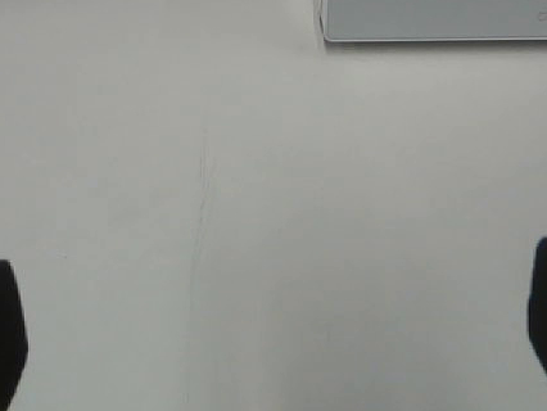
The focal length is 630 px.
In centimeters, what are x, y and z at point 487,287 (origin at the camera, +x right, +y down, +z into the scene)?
(13.4, 5.0, 40.5)

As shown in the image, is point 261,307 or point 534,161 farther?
point 534,161

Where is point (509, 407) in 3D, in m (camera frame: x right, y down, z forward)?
(0.129, 0.110, 0.363)

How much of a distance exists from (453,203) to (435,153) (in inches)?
1.80

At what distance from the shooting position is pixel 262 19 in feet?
1.83

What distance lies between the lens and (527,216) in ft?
1.43

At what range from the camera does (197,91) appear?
1.666 feet

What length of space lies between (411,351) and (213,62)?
11.18 inches

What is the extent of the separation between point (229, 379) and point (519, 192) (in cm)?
23.6

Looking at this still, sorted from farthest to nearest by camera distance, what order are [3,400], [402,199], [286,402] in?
1. [402,199]
2. [286,402]
3. [3,400]

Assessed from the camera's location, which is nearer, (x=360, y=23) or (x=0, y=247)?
(x=0, y=247)

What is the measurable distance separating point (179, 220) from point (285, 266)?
0.08m

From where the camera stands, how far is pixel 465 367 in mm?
376

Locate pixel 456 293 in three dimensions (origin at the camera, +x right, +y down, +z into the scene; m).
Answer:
(0.114, 0.054, 0.403)

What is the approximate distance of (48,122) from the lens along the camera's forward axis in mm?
490

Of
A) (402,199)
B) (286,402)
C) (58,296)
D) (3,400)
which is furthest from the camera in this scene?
(402,199)

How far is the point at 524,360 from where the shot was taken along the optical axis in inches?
14.88

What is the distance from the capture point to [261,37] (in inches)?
21.46

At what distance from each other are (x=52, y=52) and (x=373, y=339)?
0.36m

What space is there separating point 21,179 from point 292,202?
19.5cm

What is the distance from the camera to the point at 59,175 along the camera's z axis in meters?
0.46

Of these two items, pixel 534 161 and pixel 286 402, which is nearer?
pixel 286 402

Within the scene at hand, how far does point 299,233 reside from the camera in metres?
0.43
